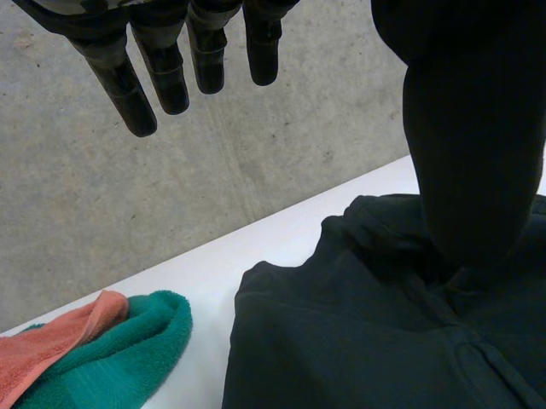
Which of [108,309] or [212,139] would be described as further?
[212,139]

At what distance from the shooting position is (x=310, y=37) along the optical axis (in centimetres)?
68.8

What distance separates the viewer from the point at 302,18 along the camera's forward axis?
677mm

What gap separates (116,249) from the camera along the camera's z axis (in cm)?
59.8

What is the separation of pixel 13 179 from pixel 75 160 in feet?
0.304

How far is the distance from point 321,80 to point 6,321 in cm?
72.9

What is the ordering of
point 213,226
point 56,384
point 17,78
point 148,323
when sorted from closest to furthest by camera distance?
point 56,384
point 148,323
point 17,78
point 213,226

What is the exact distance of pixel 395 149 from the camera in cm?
82.0

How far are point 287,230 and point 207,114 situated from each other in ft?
0.868

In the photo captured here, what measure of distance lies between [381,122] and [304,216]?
341 mm

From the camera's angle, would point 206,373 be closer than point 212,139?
Yes

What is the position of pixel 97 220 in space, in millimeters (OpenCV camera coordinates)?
(-306, 22, 579)

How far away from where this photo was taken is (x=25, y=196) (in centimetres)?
53.2

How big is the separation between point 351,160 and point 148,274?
49.6cm

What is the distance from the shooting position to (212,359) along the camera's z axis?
308mm

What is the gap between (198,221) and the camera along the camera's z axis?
2.134ft

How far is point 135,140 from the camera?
0.585 m

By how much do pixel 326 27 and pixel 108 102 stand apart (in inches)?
18.09

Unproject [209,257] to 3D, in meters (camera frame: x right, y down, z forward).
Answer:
(-0.110, 0.086, 0.572)

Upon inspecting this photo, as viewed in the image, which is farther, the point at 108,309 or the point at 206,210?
the point at 206,210

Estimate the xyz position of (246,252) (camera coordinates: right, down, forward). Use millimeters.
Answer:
(-43, 73, 541)

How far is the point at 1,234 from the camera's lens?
52.7cm

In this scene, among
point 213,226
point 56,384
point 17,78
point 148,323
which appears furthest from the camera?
point 213,226
